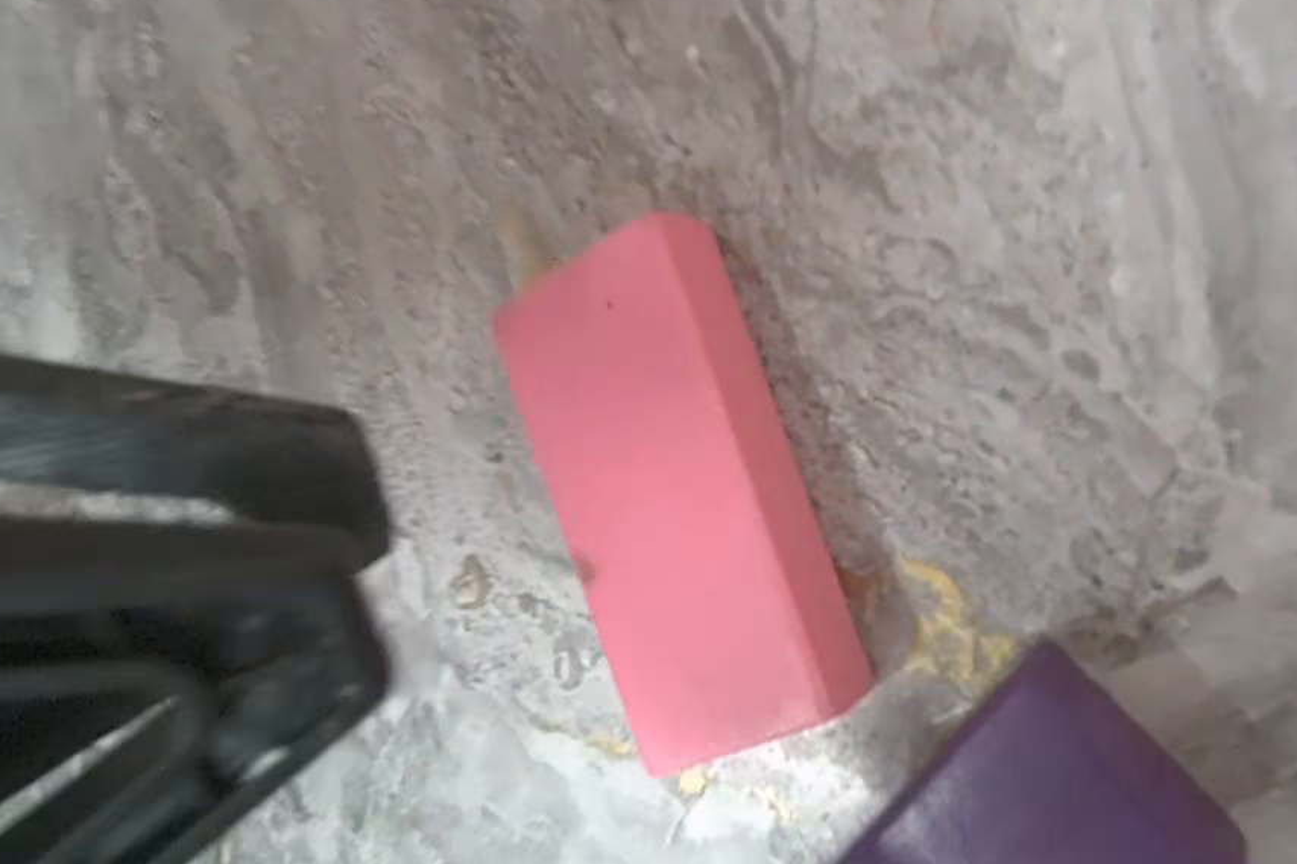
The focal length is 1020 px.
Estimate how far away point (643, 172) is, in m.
0.14
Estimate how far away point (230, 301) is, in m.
0.17
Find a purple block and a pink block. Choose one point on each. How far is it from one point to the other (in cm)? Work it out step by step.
Purple block: pixel (1054, 848), depth ≈ 10.7 cm
Pink block: pixel (629, 348), depth ≈ 12.2 cm
Gap across the image ≈ 6.9 cm
Depth gap = 12.2 - 10.7 = 1.5 cm
Distance = √(gap across the image² + depth gap²) = √(6.9² + 1.5²) = 7.1 cm
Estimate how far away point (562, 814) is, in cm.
15.5
